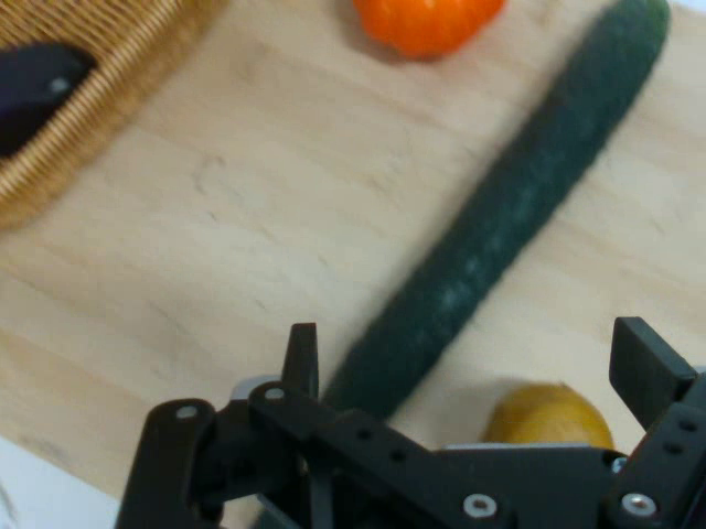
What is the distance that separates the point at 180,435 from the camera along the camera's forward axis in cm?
11.9

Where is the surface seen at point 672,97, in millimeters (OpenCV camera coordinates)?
(163, -85, 344)

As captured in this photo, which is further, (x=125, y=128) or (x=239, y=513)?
(x=125, y=128)

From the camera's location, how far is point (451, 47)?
0.337 meters

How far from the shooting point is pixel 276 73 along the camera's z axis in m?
0.351

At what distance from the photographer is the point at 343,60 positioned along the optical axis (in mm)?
353

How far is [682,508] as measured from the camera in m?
0.095

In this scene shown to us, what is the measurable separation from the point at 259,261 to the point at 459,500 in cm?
24.0

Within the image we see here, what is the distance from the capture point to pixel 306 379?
5.76 inches

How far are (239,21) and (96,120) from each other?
0.100m

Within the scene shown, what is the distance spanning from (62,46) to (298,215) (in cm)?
13.3

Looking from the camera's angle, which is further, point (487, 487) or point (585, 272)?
point (585, 272)

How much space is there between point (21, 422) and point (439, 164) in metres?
0.231

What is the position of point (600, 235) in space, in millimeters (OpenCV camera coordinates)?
(120, -14, 326)

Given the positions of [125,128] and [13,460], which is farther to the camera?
[125,128]

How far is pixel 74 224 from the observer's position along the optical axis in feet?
1.084

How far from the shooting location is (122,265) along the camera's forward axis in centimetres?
32.5

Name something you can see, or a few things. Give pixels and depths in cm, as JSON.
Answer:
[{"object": "wicker basket", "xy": [98, 98], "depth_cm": 29.3}, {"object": "yellow-brown potato", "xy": [548, 416], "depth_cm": 25.9}, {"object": "long dark green cucumber", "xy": [517, 211], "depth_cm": 30.1}, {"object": "purple eggplant", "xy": [33, 83], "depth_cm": 30.2}, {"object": "wooden cutting board", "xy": [220, 255], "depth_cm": 32.6}, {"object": "orange pumpkin", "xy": [425, 22], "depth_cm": 32.3}]
